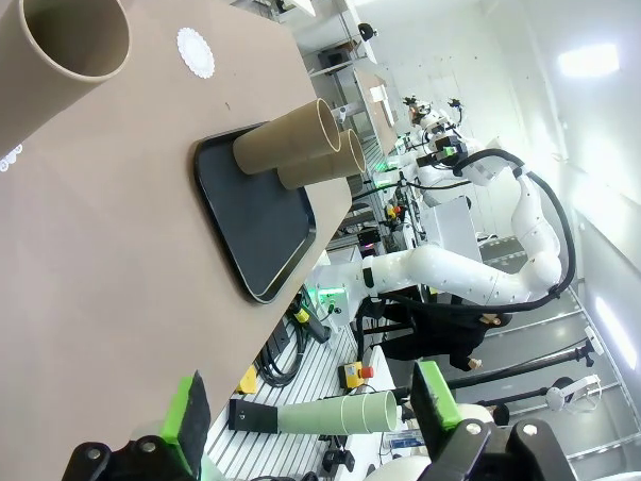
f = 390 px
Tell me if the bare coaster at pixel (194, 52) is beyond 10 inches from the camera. Yes
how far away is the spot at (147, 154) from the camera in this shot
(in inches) 16.3 inches
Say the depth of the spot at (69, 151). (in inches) 12.2 inches
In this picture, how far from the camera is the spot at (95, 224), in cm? 32.8 centimeters
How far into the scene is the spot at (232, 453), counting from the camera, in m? 0.612 meters
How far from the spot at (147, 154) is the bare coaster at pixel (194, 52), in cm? 24.0 centimeters
